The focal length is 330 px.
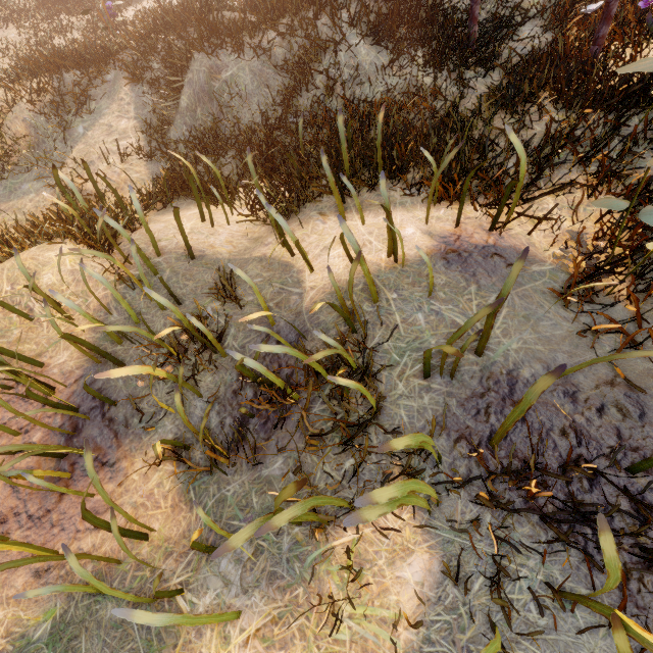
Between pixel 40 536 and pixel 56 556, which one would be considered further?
pixel 40 536

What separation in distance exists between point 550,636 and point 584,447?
44.6 inches

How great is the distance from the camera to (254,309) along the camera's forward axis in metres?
3.85

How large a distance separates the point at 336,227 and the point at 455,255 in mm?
1632

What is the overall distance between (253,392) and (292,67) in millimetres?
6740

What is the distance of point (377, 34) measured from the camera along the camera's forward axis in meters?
6.22

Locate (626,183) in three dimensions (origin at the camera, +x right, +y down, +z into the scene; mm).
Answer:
(3608, -1721, 3920)

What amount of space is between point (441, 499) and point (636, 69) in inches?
136

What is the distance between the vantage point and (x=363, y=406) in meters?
2.81

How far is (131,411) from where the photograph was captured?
130 inches

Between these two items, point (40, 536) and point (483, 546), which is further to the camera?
point (40, 536)

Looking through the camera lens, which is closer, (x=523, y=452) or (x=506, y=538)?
(x=506, y=538)

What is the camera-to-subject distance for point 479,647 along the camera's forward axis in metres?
1.84

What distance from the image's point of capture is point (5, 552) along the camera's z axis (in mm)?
2789

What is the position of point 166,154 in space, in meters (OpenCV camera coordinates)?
(-3.46, -3.72, 7.07)

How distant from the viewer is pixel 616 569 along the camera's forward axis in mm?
1414

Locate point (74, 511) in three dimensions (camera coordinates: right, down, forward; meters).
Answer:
(-2.25, 1.66, 2.92)

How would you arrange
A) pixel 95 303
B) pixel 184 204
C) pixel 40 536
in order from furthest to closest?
pixel 184 204 → pixel 95 303 → pixel 40 536

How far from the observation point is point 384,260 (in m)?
3.68

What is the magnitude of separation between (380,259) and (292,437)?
7.07 feet

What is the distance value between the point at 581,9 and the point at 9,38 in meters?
15.8

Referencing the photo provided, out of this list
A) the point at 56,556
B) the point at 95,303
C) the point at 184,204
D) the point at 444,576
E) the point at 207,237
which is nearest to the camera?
the point at 444,576

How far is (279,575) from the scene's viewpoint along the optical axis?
89.0 inches
